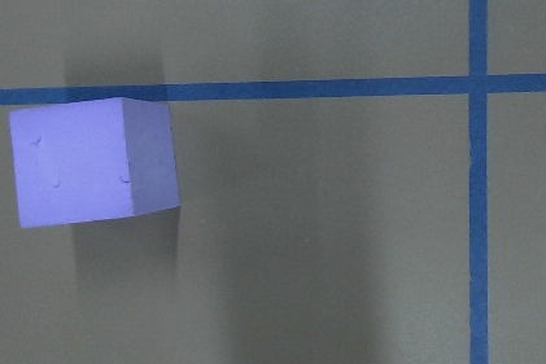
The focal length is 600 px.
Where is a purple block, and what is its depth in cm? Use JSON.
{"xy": [92, 161], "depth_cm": 30.2}
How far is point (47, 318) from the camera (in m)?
0.367
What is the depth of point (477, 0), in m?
0.341
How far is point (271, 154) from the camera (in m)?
0.353
